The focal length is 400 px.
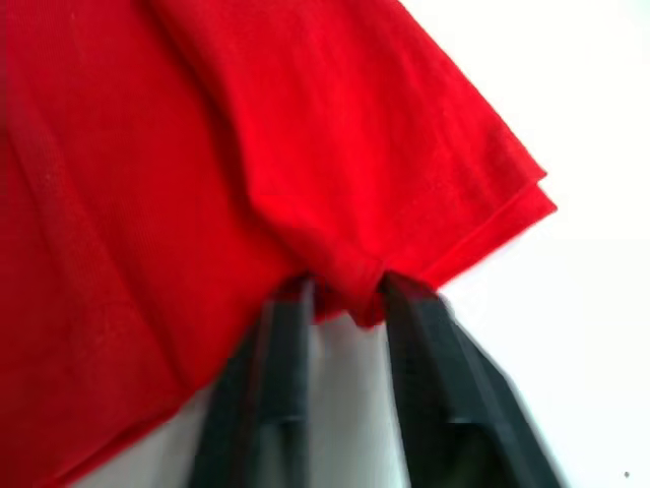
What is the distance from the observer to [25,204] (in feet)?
0.319

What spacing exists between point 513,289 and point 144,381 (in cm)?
10.1

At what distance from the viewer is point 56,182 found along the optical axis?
99 millimetres

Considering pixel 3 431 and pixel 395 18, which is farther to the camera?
pixel 395 18

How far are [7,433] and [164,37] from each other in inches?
4.43

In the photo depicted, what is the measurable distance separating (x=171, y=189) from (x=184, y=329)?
38mm

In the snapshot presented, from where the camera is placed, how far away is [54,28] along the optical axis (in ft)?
0.392

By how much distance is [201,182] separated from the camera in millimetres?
106

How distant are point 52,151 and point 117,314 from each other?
0.049 metres

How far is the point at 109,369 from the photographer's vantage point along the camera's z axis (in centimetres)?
8.3

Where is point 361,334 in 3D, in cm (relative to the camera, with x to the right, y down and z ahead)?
(1.0, 2.5, 10.6)

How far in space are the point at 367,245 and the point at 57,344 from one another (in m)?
0.075

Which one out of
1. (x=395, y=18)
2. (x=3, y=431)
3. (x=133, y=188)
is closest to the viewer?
(x=3, y=431)

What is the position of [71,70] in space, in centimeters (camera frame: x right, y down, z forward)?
(-7.5, -5.0, 11.6)

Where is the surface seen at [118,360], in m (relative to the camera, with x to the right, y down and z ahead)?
(-0.044, 0.025, 0.084)

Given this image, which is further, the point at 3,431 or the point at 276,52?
the point at 276,52

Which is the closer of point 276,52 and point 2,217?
point 2,217

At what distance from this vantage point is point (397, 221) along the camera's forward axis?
0.361ft

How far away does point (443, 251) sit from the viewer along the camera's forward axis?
0.110m

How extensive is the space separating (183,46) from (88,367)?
3.71 inches

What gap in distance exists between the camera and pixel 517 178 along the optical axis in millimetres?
121

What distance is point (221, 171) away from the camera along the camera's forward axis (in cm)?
10.8

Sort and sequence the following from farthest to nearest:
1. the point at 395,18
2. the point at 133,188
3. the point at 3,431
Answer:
the point at 395,18, the point at 133,188, the point at 3,431
